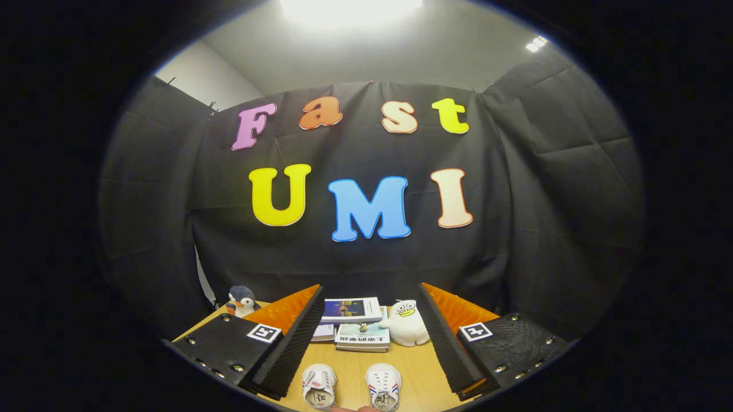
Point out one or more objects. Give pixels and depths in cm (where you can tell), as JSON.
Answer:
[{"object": "white toy duck", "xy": [408, 323], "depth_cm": 46.2}, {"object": "black cloth wall", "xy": [543, 189]}, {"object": "wooden table", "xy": [412, 383]}, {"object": "little toy penguin", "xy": [241, 300], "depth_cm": 46.4}]

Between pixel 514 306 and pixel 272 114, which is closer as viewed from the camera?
pixel 514 306

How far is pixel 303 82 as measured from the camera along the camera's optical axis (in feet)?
4.730

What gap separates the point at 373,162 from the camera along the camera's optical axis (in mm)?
840

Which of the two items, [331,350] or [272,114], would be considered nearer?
[331,350]

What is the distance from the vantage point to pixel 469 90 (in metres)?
0.840

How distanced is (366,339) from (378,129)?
1.001 m

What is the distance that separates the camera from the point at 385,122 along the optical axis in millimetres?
847

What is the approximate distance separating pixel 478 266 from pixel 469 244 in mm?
133

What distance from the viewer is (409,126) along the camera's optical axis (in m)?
0.844

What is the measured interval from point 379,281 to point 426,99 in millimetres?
1137

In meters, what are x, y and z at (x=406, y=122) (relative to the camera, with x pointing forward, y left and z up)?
(0.847, -0.175, 0.534)

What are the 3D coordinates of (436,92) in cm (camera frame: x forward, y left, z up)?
(84.9, -37.8, 82.4)

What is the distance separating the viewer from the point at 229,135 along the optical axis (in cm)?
84.8

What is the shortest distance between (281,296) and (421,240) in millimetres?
790

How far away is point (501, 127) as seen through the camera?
77.1 cm

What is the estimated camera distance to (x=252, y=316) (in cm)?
7.8

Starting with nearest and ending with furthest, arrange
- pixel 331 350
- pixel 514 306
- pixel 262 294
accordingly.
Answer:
1. pixel 331 350
2. pixel 514 306
3. pixel 262 294
